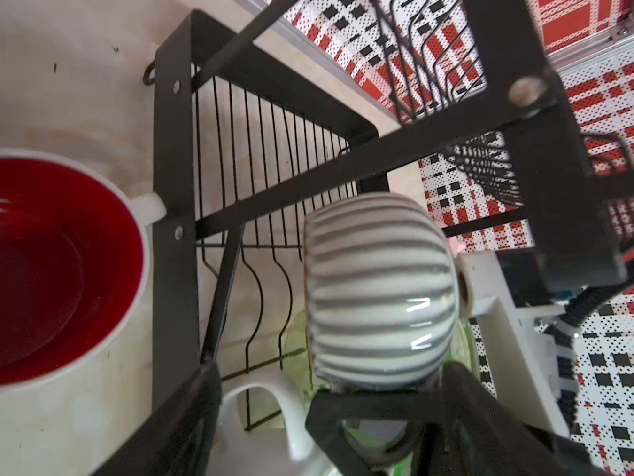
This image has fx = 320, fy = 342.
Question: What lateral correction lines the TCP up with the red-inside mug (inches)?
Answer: left by 6.5

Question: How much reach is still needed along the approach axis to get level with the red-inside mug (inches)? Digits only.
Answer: 3.0

